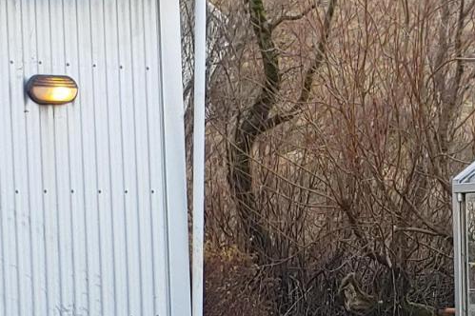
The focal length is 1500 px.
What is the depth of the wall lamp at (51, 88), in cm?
1029.7
